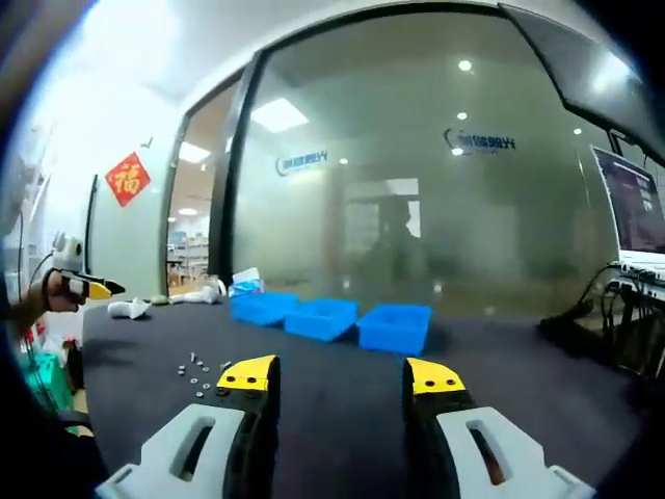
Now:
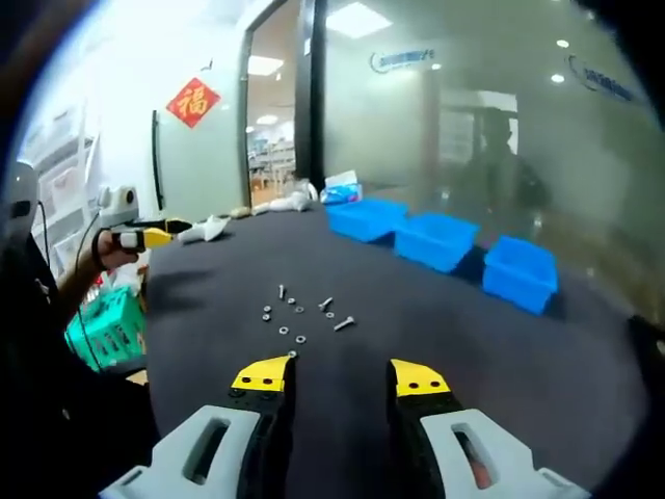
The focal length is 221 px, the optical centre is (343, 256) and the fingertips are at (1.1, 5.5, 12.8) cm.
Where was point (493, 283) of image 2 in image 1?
[368, 340]
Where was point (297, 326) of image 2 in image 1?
[204, 379]
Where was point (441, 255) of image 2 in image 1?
[324, 328]
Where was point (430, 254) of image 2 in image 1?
[315, 328]
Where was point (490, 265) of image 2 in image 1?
[363, 327]
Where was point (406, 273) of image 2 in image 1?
[294, 345]
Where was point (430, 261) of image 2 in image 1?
[315, 334]
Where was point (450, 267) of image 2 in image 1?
[333, 337]
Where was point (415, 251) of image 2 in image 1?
[301, 327]
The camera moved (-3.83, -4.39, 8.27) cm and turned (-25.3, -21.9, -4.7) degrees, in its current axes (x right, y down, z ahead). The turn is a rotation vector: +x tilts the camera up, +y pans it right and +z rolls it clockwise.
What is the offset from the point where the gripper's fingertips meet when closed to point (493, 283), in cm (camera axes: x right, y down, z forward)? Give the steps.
Match in image 1: (368, 340)
Lens distortion: too large to triangulate
Estimated depth ~ 26.2 cm
Right of the camera ~ 21.4 cm
Down from the camera ~ 3.9 cm
From the fingertips = (right, down, depth) - fingertips = (21.4, 3.9, 26.2) - (1.1, 5.5, 12.8) = (20.3, -1.6, 13.4) cm
Would closing now pinch that exact spot? no
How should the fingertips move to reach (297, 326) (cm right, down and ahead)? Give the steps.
Match in image 1: (204, 379)
Lens distortion: too large to triangulate
Estimated depth ~ 22.5 cm
Right of the camera ~ -4.9 cm
Down from the camera ~ 7.6 cm
From the fingertips = (right, down, depth) - fingertips = (-4.9, 7.6, 22.5) - (1.1, 5.5, 12.8) = (-6.0, 2.1, 9.7) cm
Would closing now pinch that exact spot? no
